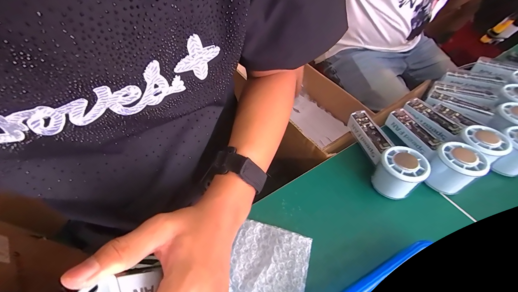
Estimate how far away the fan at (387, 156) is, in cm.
34.0
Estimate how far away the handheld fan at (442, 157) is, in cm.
34.4
